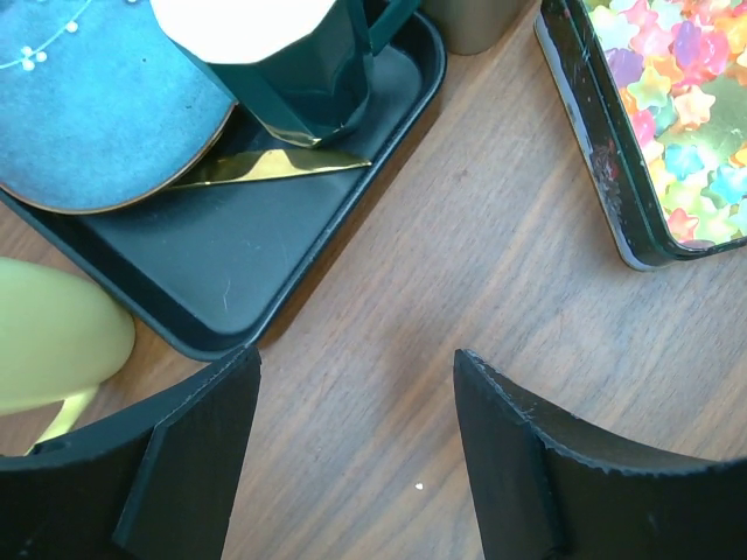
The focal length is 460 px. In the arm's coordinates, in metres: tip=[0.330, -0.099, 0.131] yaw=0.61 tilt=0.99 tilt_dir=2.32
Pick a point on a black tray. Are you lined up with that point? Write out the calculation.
Black tray: pixel (206, 263)
Going straight down, the gripper lands at: (405, 353)
Gap right in the image ~ -0.126 m
Gap up in the image ~ 0.057 m
Image right, in the arm's axes = (cos(yaw), sin(yaw)) = (cos(0.61), sin(0.61)) = (0.820, 0.573)
Image up, in the arm's axes = (-sin(yaw), cos(yaw)) = (-0.573, 0.820)
Move = gap right * image right + gap up * image up = -0.126 * (0.820, 0.573) + 0.057 * (-0.573, 0.820) = (-0.136, -0.025) m
Goal = tip + move = (0.330, -0.099) + (-0.136, -0.025) = (0.194, -0.124) m
Distance to move = sqrt((-0.136)**2 + (-0.025)**2) = 0.138 m
Lined up (within 0.02 m)? 0.138 >= 0.02, so no
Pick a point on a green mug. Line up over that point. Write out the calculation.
Green mug: pixel (299, 76)
Going straight down, the gripper lands at: (405, 353)
Gap right in the image ~ -0.032 m
Gap up in the image ~ 0.119 m
Image right, in the arm's axes = (cos(yaw), sin(yaw)) = (cos(0.61), sin(0.61)) = (0.820, 0.573)
Image up, in the arm's axes = (-sin(yaw), cos(yaw)) = (-0.573, 0.820)
Move = gap right * image right + gap up * image up = -0.032 * (0.820, 0.573) + 0.119 * (-0.573, 0.820) = (-0.094, 0.079) m
Goal = tip + move = (0.330, -0.099) + (-0.094, 0.079) = (0.236, -0.020) m
Distance to move = sqrt((-0.094)**2 + 0.079**2) = 0.123 m
Already lined up (within 0.02 m)? 0.123 >= 0.02, so no
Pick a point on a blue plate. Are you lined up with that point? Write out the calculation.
Blue plate: pixel (110, 113)
Going straight down, the gripper lands at: (405, 353)
Gap right in the image ~ -0.195 m
Gap up in the image ~ 0.159 m
Image right, in the arm's axes = (cos(yaw), sin(yaw)) = (cos(0.61), sin(0.61)) = (0.820, 0.573)
Image up, in the arm's axes = (-sin(yaw), cos(yaw)) = (-0.573, 0.820)
Move = gap right * image right + gap up * image up = -0.195 * (0.820, 0.573) + 0.159 * (-0.573, 0.820) = (-0.251, 0.019) m
Goal = tip + move = (0.330, -0.099) + (-0.251, 0.019) = (0.079, -0.080) m
Distance to move = sqrt((-0.251)**2 + 0.019**2) = 0.252 m
Lined up (within 0.02 m)? 0.252 >= 0.02, so no
